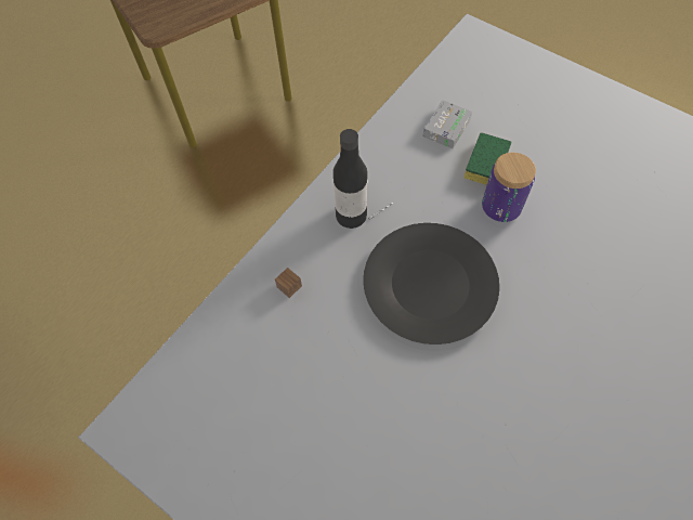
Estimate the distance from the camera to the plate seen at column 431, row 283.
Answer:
109 cm
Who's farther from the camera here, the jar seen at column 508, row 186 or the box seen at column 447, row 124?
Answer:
the box
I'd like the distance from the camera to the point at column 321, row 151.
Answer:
207 cm
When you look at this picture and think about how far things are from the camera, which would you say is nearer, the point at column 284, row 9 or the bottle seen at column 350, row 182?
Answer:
the bottle seen at column 350, row 182
